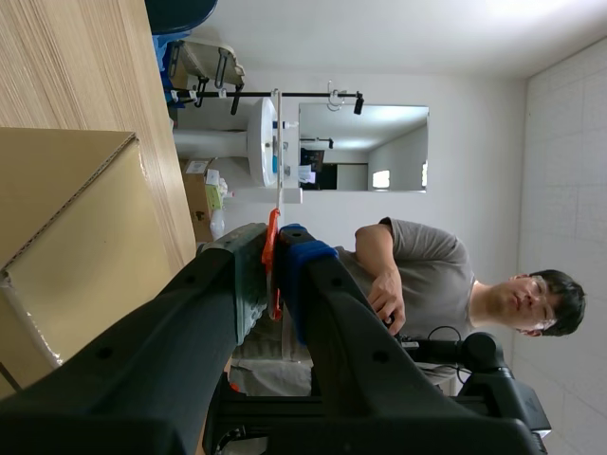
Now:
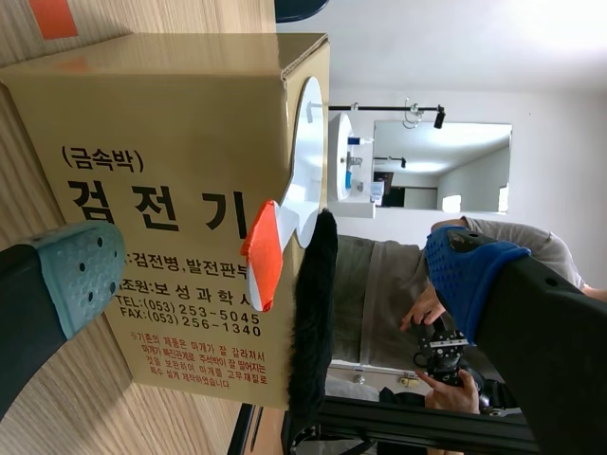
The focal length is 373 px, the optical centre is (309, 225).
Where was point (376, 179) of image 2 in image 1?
[305, 160]
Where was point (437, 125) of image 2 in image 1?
[357, 111]
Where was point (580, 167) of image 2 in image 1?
[489, 146]
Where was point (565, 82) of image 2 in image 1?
[474, 67]
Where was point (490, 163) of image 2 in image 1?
[414, 140]
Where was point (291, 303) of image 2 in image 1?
hidden
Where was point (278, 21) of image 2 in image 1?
[156, 32]
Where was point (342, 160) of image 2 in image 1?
[268, 145]
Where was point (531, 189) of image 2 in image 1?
[447, 167]
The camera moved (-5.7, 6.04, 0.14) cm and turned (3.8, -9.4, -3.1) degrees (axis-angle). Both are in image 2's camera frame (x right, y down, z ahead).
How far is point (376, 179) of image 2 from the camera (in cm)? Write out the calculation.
In image 1: (305, 160)
Lens distortion: small
Corrected for the turn = (305, 160) rotated by (-3.8, 9.4, 3.1) degrees = (369, 186)
Shift in x = 369 - 376 = -7 px, too small to triangulate
Depth by eye: about 263.9 cm
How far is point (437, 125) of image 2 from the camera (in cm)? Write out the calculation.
In image 1: (357, 111)
Lens distortion: small
Corrected for the turn = (357, 111) rotated by (-3.8, 9.4, 3.1) degrees = (425, 138)
Shift in y = 138 - 125 = 13 px
Pixels from centre = 138 - 225 = -87 px
Depth = (focal length * move down - pixels from centre * move ahead) / shift = (373 * 6.04 - (-87) * 0.14) / 13 = (2252.92 - (-12.18)) / 13 = 2265.1 / 13 = 174.2 cm
